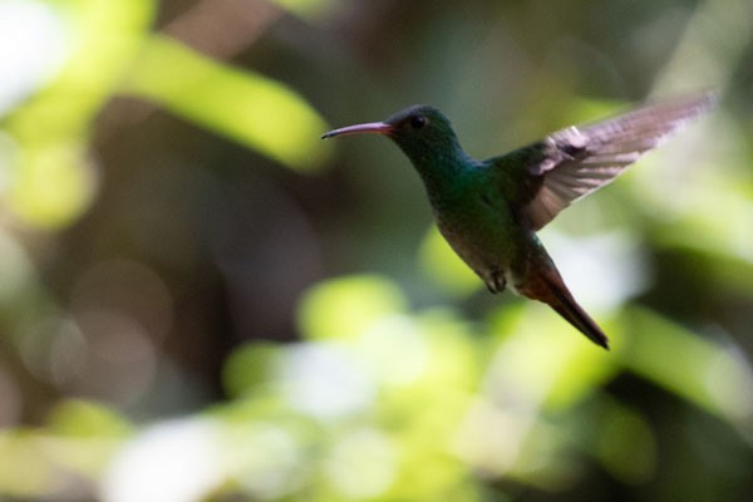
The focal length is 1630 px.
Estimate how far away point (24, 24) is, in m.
0.67
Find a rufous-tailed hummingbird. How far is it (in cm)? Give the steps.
Position in the image: (522, 191)
Opposite edges: (326, 134), (714, 101)
Size in the image = √((714 - 326)² + (134 - 101)²) = 389 px
Actual size ≈ 10.3 cm
Distance from the camera = focal length · actual size / size in the image = 1630 · 10.3 / 389 = 43.2 cm
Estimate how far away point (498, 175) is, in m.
0.45
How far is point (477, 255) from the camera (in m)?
0.42
